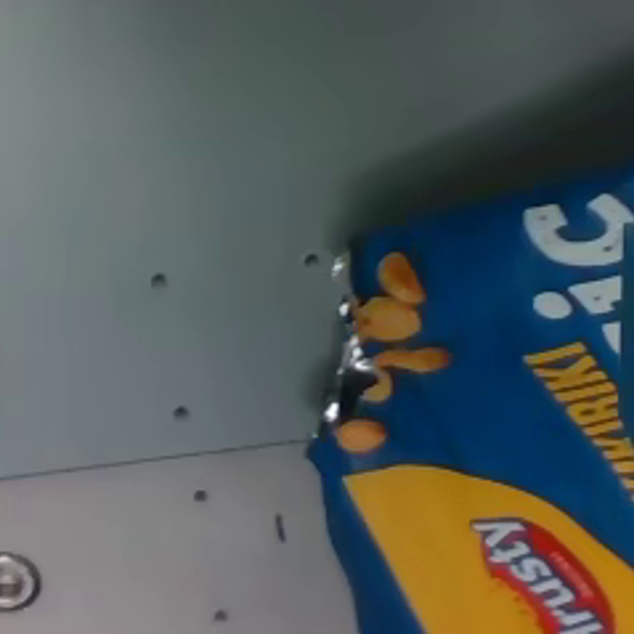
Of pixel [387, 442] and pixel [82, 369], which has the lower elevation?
Pixel [82, 369] is lower.

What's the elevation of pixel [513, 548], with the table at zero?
Its height is 3.4 centimetres.

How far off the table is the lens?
The camera is at 33.6 centimetres.

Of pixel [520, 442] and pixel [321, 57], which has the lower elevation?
It's pixel [321, 57].

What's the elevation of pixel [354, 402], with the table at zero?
Its height is 3.0 centimetres.

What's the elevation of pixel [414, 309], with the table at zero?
It's 3.8 centimetres up.

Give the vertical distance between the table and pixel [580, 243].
Its height is 4.5 centimetres.

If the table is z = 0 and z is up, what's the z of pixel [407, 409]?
Its height is 3.4 centimetres.

